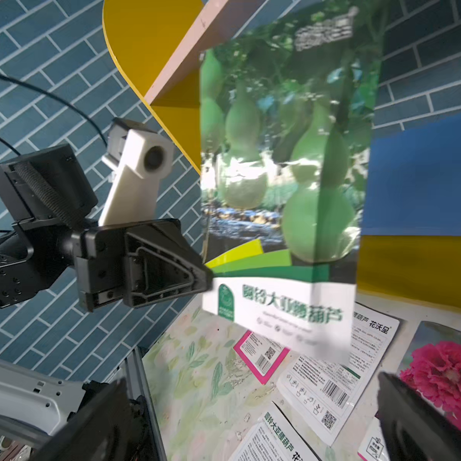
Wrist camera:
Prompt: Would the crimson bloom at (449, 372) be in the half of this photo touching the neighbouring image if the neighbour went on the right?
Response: Yes

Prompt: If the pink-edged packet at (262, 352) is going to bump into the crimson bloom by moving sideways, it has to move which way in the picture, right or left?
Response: Right

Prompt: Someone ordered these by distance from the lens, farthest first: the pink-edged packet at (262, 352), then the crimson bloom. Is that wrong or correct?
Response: Correct

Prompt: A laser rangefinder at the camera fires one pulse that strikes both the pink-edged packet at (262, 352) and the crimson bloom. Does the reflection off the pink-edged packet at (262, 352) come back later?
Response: Yes

